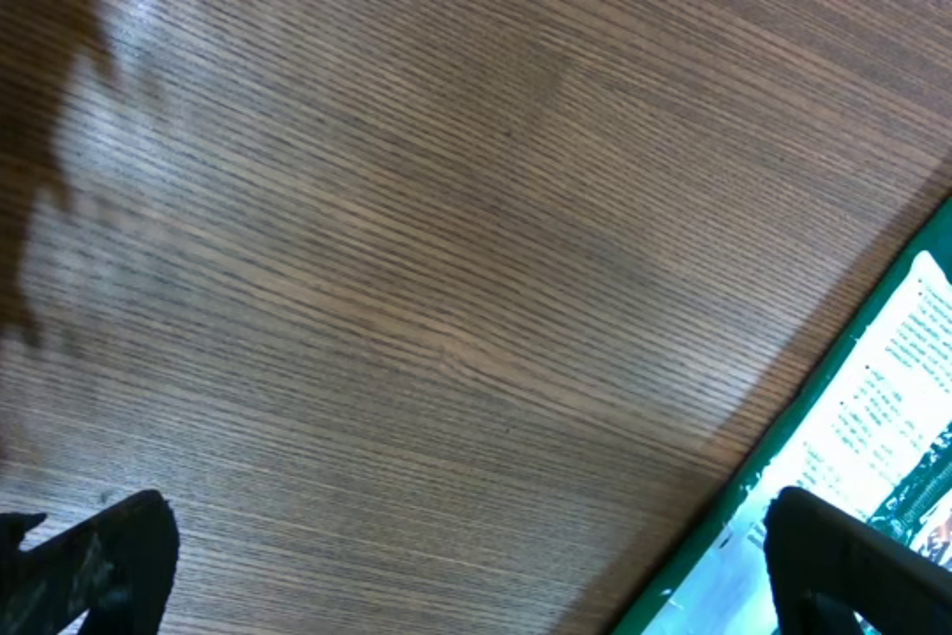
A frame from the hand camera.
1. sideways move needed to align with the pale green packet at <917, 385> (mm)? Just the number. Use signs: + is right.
+160
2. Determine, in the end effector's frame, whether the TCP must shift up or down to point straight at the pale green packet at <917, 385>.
down
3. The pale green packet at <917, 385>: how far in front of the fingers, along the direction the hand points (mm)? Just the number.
102
